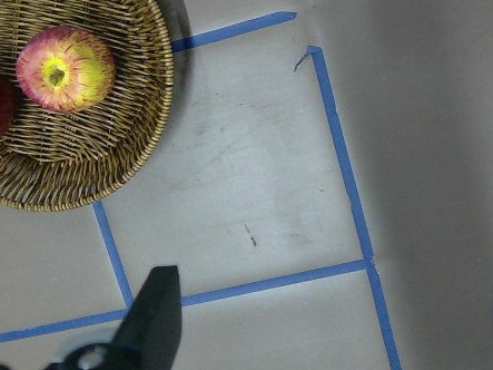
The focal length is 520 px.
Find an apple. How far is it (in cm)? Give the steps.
Position in the image: (65, 66)
Endpoints: (23, 90), (108, 48)
Apparent size = sqrt((108 - 23)**2 + (90 - 48)**2) = 95 px
Actual size ~ 6.9 cm
Distance from the camera = focal length * actual size / apparent size = 520 * 6.9 / 95 = 37.8 cm
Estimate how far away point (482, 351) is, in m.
0.456
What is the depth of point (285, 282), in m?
0.458
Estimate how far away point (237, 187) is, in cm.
44.6
